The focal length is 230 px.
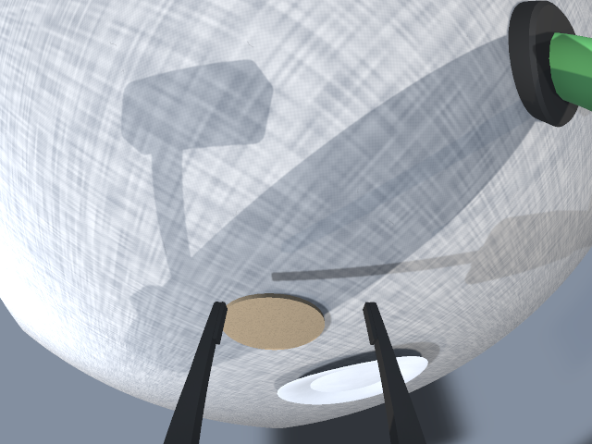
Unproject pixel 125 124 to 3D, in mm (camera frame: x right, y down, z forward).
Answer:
(-89, -51, 92)

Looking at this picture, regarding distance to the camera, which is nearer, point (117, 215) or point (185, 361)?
point (117, 215)

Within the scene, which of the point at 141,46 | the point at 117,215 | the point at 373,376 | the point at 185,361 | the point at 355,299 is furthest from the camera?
the point at 373,376

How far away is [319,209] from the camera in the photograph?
128 mm

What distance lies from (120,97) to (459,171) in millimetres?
195

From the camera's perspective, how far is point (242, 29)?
74 millimetres

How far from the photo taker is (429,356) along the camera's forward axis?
0.292 m

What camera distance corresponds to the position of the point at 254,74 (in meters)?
0.087

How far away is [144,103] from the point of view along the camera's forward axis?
0.287ft

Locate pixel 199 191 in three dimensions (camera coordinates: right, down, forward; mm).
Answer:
(-52, -17, 117)

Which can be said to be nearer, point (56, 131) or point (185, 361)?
point (56, 131)

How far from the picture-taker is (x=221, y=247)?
0.457 ft

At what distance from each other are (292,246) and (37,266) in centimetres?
30.8

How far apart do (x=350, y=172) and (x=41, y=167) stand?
21.6cm

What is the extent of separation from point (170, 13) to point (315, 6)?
65mm

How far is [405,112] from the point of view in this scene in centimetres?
9.8

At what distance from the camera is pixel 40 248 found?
0.134 meters

